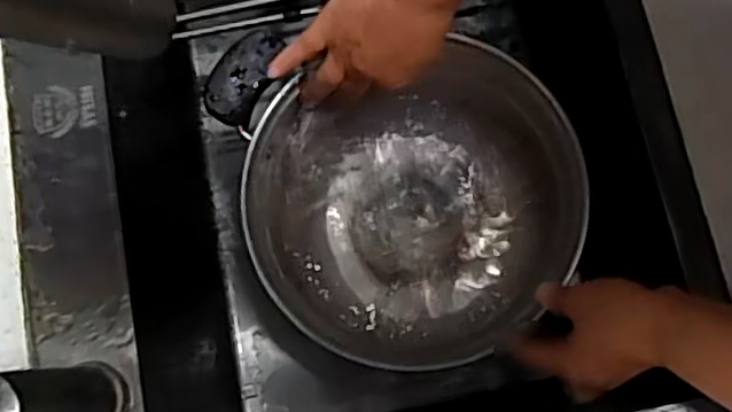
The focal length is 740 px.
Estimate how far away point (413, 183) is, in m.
0.561
